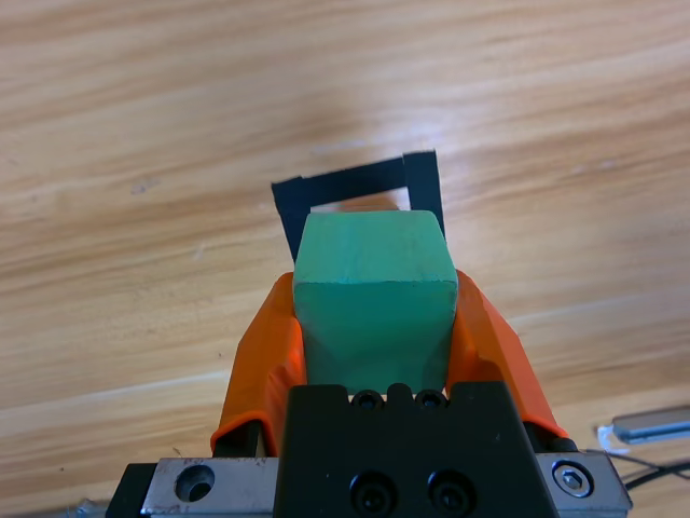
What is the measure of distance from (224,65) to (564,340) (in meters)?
0.296

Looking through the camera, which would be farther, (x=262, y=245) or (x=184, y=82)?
(x=262, y=245)

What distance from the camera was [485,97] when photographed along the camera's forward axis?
0.244m

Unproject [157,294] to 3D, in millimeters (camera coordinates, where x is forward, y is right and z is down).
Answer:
(292, -129, 22)

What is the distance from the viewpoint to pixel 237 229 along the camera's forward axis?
0.900 ft

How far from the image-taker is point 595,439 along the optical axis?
1.164 feet

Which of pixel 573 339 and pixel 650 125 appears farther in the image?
pixel 573 339

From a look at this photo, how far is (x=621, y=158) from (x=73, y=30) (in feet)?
1.066

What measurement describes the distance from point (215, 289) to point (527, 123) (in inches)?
8.89

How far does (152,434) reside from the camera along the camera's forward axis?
1.129ft

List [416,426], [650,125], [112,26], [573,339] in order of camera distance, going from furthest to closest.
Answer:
[573,339]
[650,125]
[112,26]
[416,426]

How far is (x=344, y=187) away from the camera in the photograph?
0.264 metres

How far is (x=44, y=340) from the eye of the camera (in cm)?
30.6

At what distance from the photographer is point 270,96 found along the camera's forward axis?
242mm

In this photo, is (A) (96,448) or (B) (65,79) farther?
(A) (96,448)

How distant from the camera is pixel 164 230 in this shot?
274 mm

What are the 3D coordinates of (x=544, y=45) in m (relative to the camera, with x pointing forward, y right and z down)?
(0.233, 0.112, -0.120)

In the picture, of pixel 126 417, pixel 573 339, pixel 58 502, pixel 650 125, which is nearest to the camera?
pixel 650 125

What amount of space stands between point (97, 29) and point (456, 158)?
0.213 m

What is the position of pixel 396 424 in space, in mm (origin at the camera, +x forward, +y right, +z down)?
(73, 9, 28)

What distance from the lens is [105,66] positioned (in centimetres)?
23.4

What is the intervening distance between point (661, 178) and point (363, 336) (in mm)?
252

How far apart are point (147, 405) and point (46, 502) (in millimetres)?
154
